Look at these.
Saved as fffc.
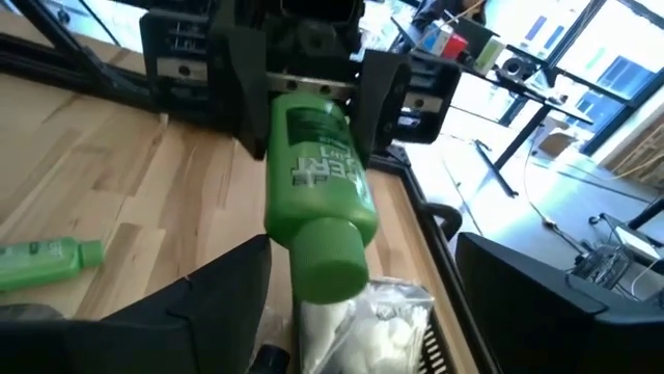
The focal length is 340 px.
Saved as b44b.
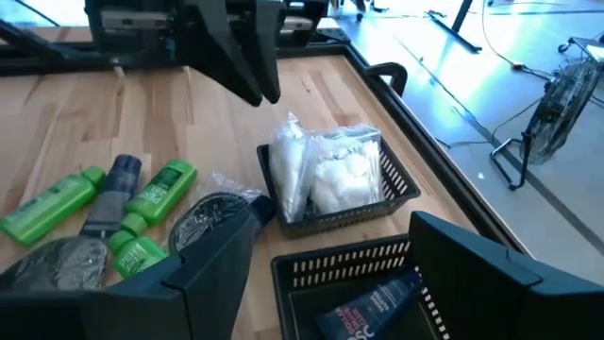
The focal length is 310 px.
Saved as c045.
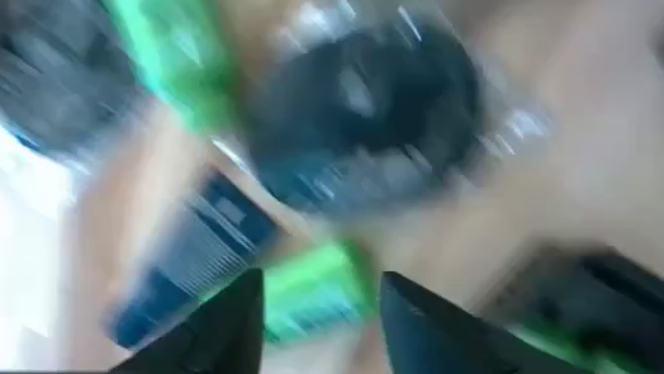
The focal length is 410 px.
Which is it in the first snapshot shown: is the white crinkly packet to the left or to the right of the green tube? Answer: Right.
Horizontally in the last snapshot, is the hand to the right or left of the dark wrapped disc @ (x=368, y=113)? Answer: Left.
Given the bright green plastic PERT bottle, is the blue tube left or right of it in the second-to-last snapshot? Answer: Right.
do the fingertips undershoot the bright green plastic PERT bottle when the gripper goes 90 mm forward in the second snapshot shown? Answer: Yes.
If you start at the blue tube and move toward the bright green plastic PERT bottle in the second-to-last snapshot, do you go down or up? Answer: Up.
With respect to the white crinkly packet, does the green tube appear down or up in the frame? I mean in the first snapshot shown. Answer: Up.
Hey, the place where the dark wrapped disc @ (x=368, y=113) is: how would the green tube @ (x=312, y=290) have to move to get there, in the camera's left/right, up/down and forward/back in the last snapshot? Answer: Right: 22 mm, up: 74 mm, back: 16 mm.
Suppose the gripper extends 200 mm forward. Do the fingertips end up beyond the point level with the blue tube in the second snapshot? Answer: Yes.
